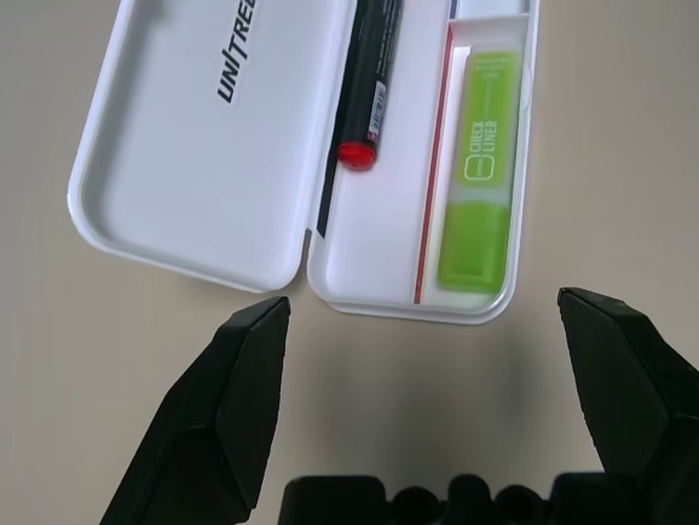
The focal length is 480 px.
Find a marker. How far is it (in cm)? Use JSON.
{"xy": [364, 120], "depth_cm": 20.6}
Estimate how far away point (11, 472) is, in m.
0.220
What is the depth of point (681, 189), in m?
0.186
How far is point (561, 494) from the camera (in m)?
0.064
